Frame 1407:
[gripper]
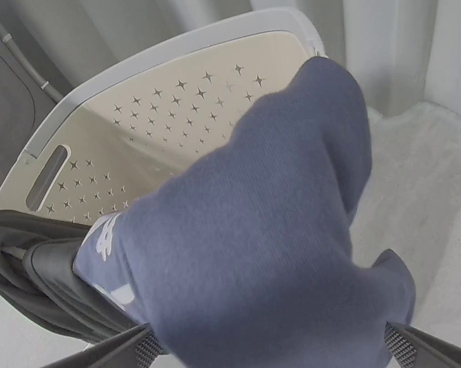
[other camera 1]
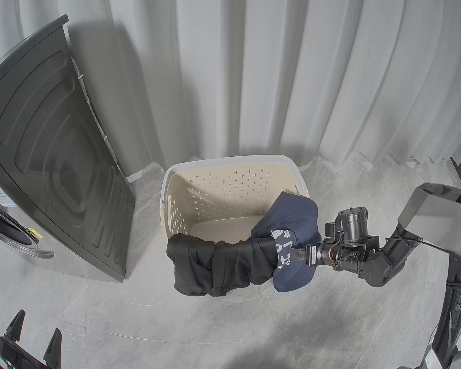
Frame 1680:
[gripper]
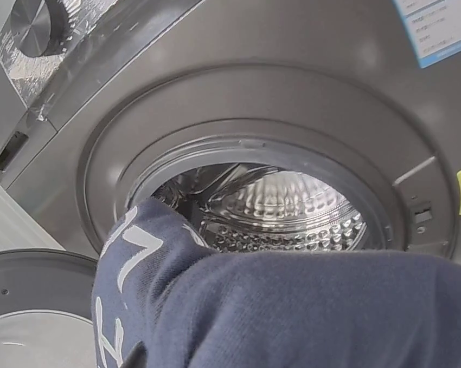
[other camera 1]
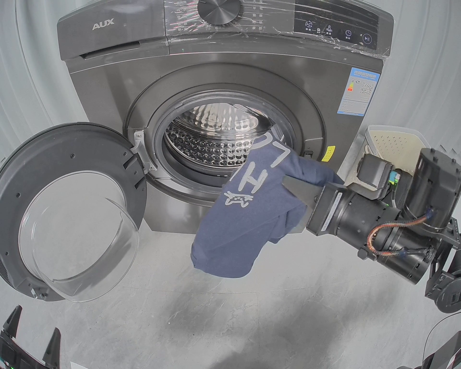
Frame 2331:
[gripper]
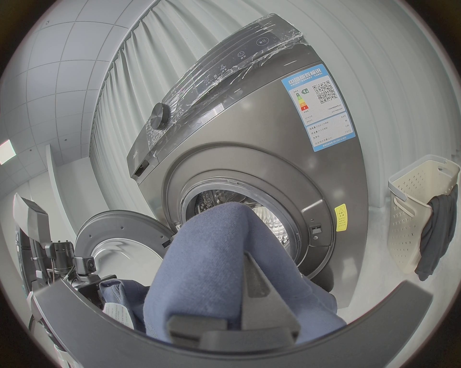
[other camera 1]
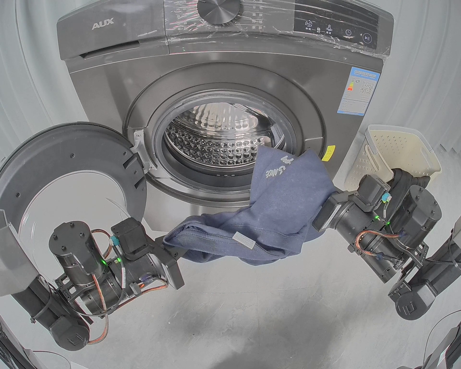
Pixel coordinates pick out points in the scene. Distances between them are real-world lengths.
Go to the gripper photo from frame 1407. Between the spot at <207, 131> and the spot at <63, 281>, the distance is 0.275 meters.
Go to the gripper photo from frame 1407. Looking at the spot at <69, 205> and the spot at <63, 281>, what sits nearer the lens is the spot at <63, 281>.
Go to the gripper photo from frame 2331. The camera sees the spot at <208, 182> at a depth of 0.254 meters.
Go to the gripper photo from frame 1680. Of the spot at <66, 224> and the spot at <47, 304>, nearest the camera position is the spot at <47, 304>.
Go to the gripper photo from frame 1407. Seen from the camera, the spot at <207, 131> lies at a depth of 0.363 meters.
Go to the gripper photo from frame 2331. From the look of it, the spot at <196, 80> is 0.175 meters from the camera.
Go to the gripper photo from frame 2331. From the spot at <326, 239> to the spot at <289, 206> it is 0.102 meters.
